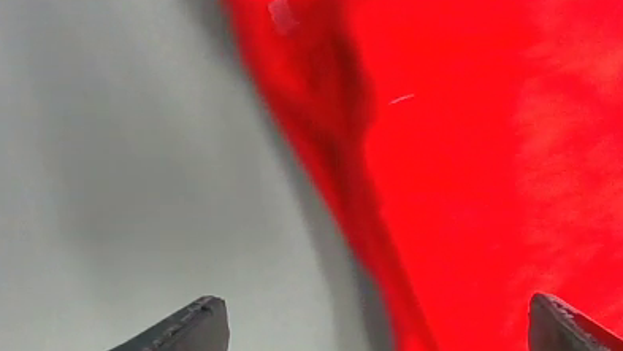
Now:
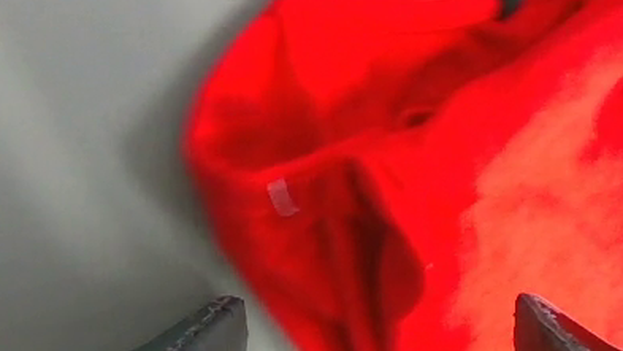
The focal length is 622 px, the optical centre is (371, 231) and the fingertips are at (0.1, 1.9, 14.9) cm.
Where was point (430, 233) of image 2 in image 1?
[405, 78]
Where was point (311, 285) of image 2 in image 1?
[311, 99]
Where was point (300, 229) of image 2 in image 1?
[298, 50]
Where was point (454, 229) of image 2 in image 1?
[439, 80]
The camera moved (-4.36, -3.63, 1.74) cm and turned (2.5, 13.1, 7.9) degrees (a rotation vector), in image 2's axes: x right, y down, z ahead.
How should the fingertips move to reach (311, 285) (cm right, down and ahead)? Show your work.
In image 1: (311, 99)
Lens distortion: small
With the camera's turn undone = (311, 99) rotated by (-2.5, -13.1, -7.9) degrees = (146, 141)
Parallax in x = 146 - 311 = -165 px
Pixels from centre = 146 - 371 = -225 px
Depth = (focal length × move right - pixels from centre × move ahead) / parallax = (622 × (-4.36) - (-225) × 1.74) / (-165) = (-2711.92 - (-391.5)) / (-165) = -2320.42 / (-165) = 14.1 cm
Right of the camera = (x - centre x) × depth / focal length = (311 - 371) × 14.1 / 622 = -1.4 cm
Down from the camera = (y - centre y) × depth / focal length = (285 - 231) × 14.1 / 622 = 1.2 cm
Offset = (right, down, depth) - fingertips = (-1.4, 1.2, 14.1) - (0.1, 1.9, 14.9) = (-1.5, -0.7, -0.8) cm
Would closing now pinch that exact spot? maybe
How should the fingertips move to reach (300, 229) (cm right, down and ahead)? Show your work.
In image 1: (298, 50)
Lens distortion: small
With the camera's turn undone = (298, 50) rotated by (-2.5, -13.1, -7.9) degrees = (125, 92)
Parallax in x = 125 - 300 = -175 px
Pixels from centre = 125 - 371 = -246 px
Depth = (focal length × move right - pixels from centre × move ahead) / parallax = (622 × (-4.36) - (-246) × 1.74) / (-175) = (-2711.92 - (-428.04)) / (-175) = -2283.88 / (-175) = 13.1 cm
Right of the camera = (x - centre x) × depth / focal length = (300 - 371) × 13.1 / 622 = -1.5 cm
Down from the camera = (y - centre y) × depth / focal length = (229 - 231) × 13.1 / 622 = 0.0 cm
Offset = (right, down, depth) - fingertips = (-1.5, 0.0, 13.1) - (0.1, 1.9, 14.9) = (-1.6, -1.9, -1.8) cm
Would closing now pinch that exact spot? no
